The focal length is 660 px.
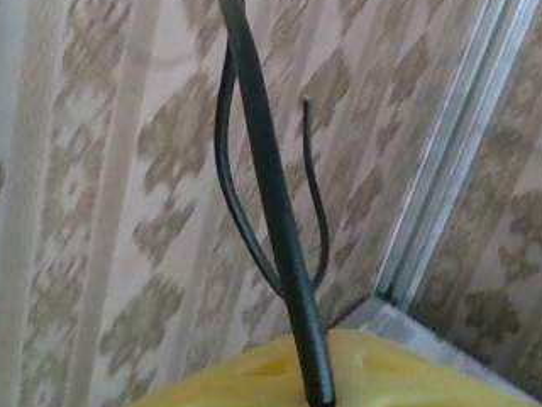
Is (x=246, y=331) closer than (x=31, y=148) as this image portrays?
No

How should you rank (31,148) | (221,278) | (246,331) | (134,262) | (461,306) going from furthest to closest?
(461,306)
(246,331)
(221,278)
(134,262)
(31,148)

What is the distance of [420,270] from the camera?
80.2 cm

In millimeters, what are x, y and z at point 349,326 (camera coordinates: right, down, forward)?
(87, 132, 735)

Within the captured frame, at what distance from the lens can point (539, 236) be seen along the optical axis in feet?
2.321

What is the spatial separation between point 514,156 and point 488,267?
0.136 metres

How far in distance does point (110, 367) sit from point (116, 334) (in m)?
0.026

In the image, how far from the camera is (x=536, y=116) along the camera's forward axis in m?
0.669

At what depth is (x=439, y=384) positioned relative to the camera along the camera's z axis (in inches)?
3.02

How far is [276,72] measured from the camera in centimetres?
40.0

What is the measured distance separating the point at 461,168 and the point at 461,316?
0.611 ft

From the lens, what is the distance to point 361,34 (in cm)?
46.2

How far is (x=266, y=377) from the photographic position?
82mm

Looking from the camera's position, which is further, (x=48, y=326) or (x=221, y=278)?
(x=221, y=278)

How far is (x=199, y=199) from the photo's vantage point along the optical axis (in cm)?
40.3

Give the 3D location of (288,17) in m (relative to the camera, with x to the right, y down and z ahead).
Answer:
(0.010, -0.109, 0.380)

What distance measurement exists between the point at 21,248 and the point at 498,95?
53.7cm
